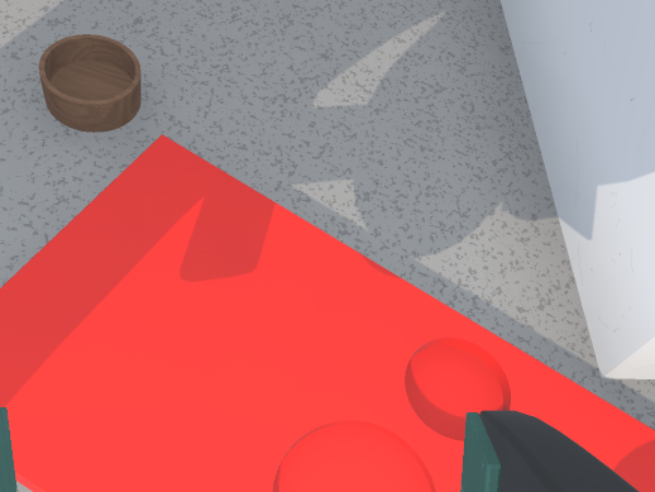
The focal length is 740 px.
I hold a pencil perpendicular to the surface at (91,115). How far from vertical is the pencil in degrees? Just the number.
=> 89
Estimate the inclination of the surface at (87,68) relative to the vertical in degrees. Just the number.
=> 90
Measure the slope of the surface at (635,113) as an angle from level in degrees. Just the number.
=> 90
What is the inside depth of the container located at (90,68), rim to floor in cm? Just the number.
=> 1.0
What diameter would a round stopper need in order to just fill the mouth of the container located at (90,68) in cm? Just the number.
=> 2.9
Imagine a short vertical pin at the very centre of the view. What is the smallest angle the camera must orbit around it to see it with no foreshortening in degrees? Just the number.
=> 54
